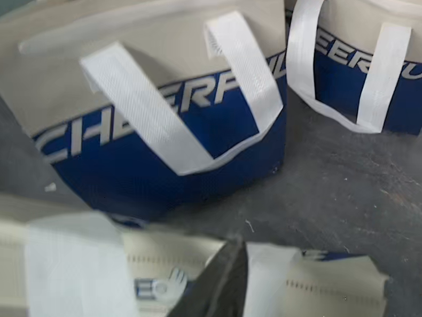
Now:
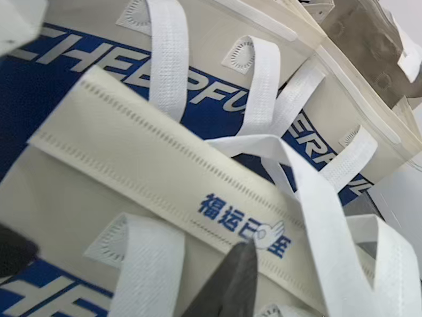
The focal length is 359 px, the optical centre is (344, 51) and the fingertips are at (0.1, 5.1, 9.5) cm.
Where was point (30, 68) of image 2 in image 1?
[74, 158]
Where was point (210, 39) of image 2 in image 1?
[181, 46]
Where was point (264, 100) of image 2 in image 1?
[253, 71]
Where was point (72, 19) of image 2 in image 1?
[62, 112]
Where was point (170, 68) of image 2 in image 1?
[143, 104]
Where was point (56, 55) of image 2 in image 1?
[79, 142]
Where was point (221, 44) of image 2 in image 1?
[195, 43]
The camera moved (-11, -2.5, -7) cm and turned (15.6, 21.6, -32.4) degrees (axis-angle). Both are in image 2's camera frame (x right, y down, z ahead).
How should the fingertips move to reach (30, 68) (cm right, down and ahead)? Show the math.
In image 1: (74, 158)
Lens distortion: small
Corrected for the turn = (74, 158) rotated by (-15.6, -21.6, 32.4) degrees = (-353, 29)
Parallax in x = -353 - 30 = -383 px
Pixels from centre = -353 - 344 = -697 px
Depth = (focal length × move right - pixels from centre × move ahead) / parallax = (359 × (-11) - (-697) × (-7)) / (-383) = (-3949 - 4879) / (-383) = -8828 / (-383) = 23.0 cm
Right of the camera = (x - centre x) × depth / focal length = (30 - 344) × 23.0 / 359 = -20.1 cm
Down from the camera = (y - centre y) × depth / focal length = (68 - 51) × 23.0 / 359 = 1.1 cm
From the fingertips = (right, down, depth) - fingertips = (-20.1, 1.1, 23.0) - (0.1, 5.1, 9.5) = (-20.2, -4.0, 13.5) cm
If I closed now, would that point be between the fingertips? no
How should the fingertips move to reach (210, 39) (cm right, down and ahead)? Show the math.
In image 1: (181, 46)
Lens distortion: small
Corrected for the turn = (181, 46) rotated by (-15.6, -21.6, 32.4) degrees = (-9, -5)
Parallax in x = -9 - 210 = -219 px
Pixels from centre = -9 - 344 = -353 px
Depth = (focal length × move right - pixels from centre × move ahead) / parallax = (359 × (-11) - (-353) × (-7)) / (-219) = (-3949 - 2471) / (-219) = -6420 / (-219) = 29.3 cm
Right of the camera = (x - centre x) × depth / focal length = (210 - 344) × 29.3 / 359 = -10.9 cm
Down from the camera = (y - centre y) × depth / focal length = (39 - 51) × 29.3 / 359 = -1.0 cm
From the fingertips = (right, down, depth) - fingertips = (-10.9, -1.0, 29.3) - (0.1, 5.1, 9.5) = (-11.0, -6.1, 19.8) cm
If I closed now, would that point be between the fingertips? no
